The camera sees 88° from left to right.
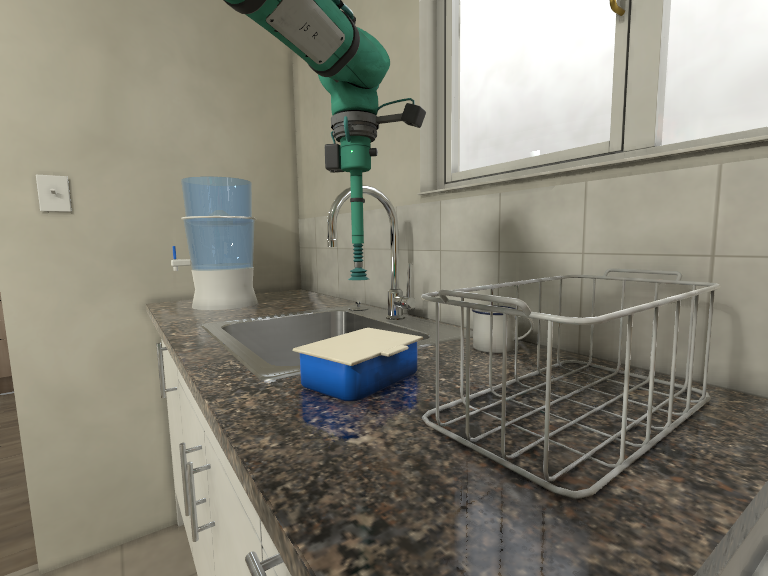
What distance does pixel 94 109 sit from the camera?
4.385 feet

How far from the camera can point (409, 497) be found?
13.46 inches

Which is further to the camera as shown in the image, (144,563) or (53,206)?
(144,563)

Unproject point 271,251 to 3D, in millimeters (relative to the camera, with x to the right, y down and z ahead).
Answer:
(-491, -159, 1725)

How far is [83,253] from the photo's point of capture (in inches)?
53.33

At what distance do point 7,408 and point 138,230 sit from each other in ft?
8.012

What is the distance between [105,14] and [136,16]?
0.303 feet

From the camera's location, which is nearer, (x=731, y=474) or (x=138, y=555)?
(x=731, y=474)

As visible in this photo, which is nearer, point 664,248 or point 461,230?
point 664,248

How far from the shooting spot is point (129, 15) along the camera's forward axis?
1.367 metres

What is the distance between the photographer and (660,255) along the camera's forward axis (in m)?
0.620

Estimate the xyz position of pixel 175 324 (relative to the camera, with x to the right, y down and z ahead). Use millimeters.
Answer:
(-573, 100, 1086)

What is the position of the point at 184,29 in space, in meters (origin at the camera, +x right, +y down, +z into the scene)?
(-0.739, -0.958, 1.464)

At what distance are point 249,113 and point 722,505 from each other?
1.780 metres

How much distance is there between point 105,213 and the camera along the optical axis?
137.9 cm

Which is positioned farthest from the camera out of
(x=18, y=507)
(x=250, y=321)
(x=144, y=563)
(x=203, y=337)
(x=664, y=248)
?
(x=18, y=507)

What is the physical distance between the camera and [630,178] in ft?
2.119

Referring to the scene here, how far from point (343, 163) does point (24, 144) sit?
4.268ft

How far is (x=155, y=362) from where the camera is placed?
1.509m

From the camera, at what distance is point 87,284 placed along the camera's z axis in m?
1.369

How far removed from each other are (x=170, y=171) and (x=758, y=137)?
5.337 ft

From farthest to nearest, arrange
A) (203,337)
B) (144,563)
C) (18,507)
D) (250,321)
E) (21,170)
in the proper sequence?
(18,507), (144,563), (21,170), (250,321), (203,337)

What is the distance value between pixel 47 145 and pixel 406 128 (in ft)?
3.816
